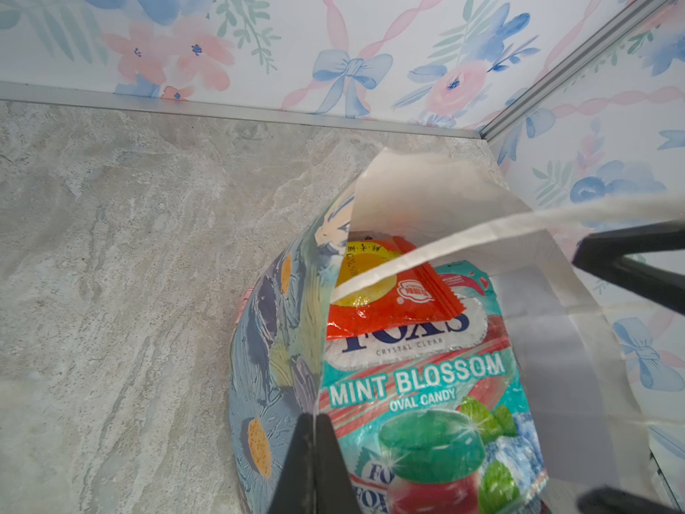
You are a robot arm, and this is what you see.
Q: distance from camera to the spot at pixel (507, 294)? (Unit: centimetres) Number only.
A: 22
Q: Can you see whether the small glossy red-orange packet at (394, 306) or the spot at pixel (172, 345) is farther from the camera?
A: spot at pixel (172, 345)
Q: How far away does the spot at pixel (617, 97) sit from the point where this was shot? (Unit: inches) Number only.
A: 25
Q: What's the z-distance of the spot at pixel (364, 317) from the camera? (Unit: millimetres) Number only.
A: 162
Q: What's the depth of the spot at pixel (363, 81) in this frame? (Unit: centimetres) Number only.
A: 51
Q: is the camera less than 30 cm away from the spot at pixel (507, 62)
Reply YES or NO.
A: NO
